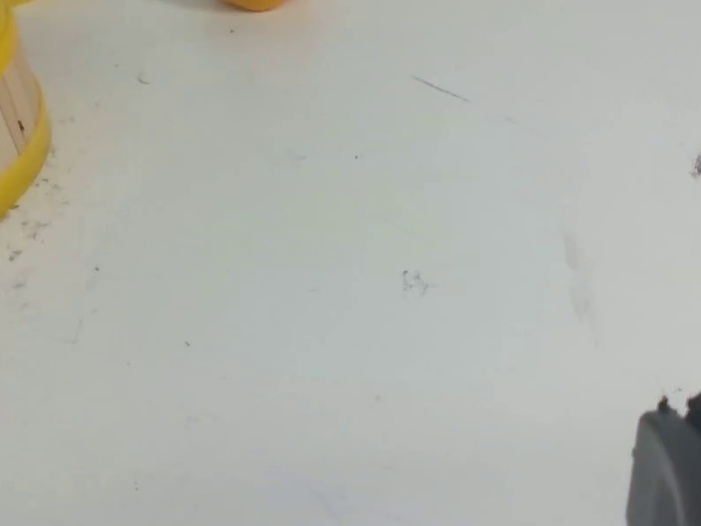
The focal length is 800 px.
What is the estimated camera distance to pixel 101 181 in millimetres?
382

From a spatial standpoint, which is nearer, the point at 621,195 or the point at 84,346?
the point at 84,346

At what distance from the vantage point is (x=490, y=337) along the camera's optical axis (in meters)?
0.30

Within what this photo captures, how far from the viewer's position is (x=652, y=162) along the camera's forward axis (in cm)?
37.6

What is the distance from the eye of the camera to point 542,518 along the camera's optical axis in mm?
241

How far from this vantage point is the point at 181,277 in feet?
1.08

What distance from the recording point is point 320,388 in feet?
0.93

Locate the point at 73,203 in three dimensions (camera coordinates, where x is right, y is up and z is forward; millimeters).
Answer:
(-126, 27, 369)

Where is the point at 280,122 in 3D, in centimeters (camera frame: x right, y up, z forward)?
(-3.6, 7.3, 41.6)

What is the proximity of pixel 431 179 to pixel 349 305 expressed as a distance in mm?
90

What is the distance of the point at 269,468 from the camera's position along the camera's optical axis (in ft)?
0.85

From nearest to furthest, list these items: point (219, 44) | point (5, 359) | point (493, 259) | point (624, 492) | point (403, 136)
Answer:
point (624, 492)
point (5, 359)
point (493, 259)
point (403, 136)
point (219, 44)

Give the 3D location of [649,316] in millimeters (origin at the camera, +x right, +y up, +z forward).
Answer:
(114, -20, 302)

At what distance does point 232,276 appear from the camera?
1.077 ft

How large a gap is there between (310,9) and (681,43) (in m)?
0.23

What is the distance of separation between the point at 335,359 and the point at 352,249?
0.202 ft

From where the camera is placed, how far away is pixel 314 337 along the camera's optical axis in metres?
0.30

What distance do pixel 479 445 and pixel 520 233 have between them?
0.11 metres

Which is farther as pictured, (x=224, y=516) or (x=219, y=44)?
(x=219, y=44)

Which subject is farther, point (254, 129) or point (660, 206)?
point (254, 129)

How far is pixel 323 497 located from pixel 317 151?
0.636ft

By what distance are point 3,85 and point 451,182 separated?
203mm

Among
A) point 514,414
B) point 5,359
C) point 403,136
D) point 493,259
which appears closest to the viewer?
point 514,414
